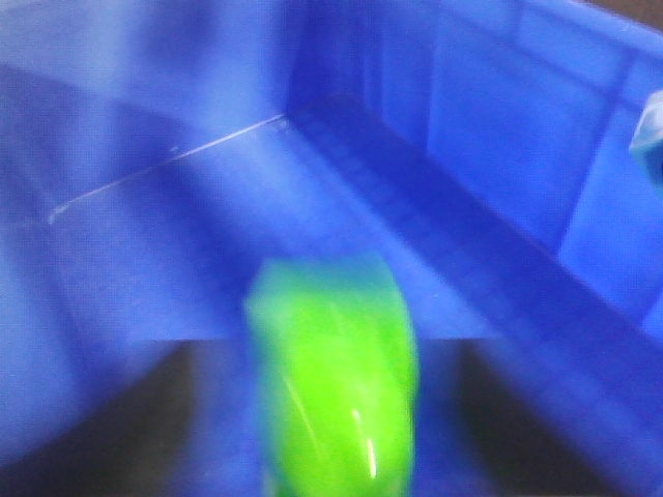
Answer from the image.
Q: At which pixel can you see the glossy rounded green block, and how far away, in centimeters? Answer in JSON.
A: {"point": [337, 383], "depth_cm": 14.7}
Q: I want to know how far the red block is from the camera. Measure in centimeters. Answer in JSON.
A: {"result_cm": null}
